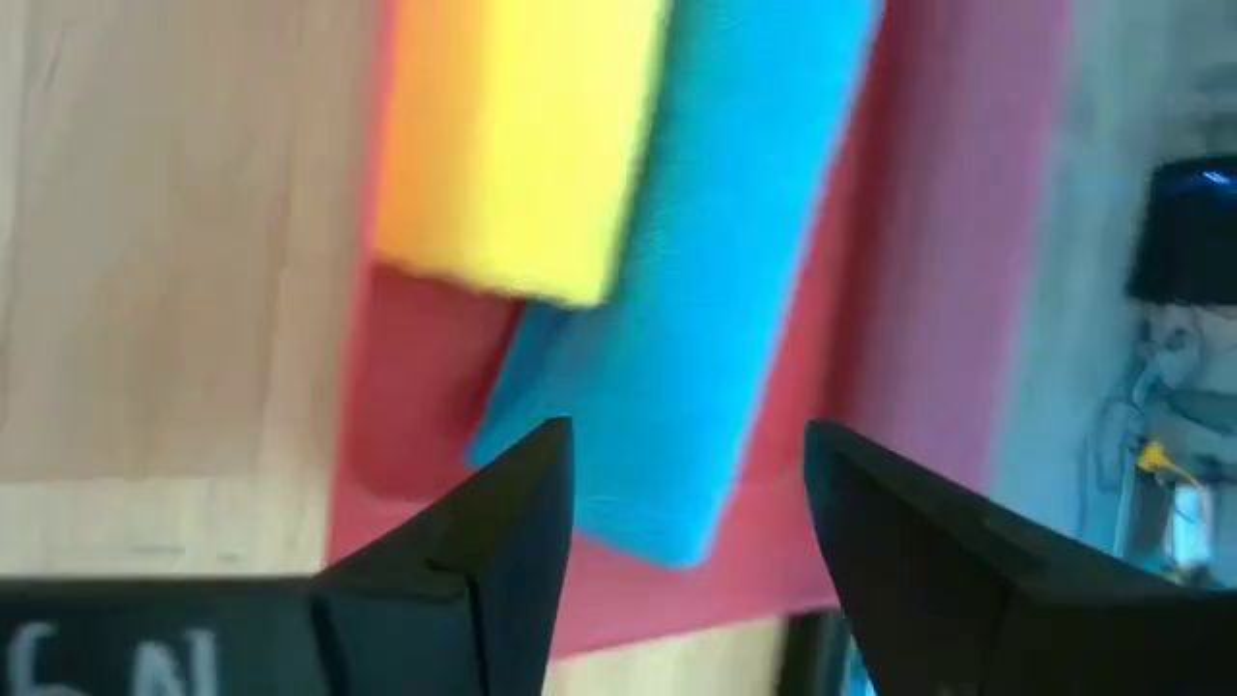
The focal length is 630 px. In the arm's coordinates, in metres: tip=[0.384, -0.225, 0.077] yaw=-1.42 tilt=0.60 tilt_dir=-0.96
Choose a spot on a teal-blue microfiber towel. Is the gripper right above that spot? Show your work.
Teal-blue microfiber towel: pixel (646, 366)
Where the gripper would land: (519, 387)
Offset right in the image ~ 0.024 m
Offset up in the image ~ 0.007 m
Image right, in the arm's axes = (cos(yaw), sin(yaw)) = (cos(-1.42), sin(-1.42)) = (0.150, -0.989)
Image up, in the arm's axes = (-sin(yaw), cos(yaw)) = (0.989, 0.150)
Move = offset right * image right + offset up * image up = 0.024 * (0.150, -0.989) + 0.007 * (0.989, 0.150) = (0.011, -0.023) m
New position = tip + move = (0.384, -0.225) + (0.011, -0.023) = (0.395, -0.248) m
Length of the move = sqrt(0.011**2 + (-0.023)**2) = 0.025 m
Lined up (within 0.02 m)? 0.025 >= 0.02, so no
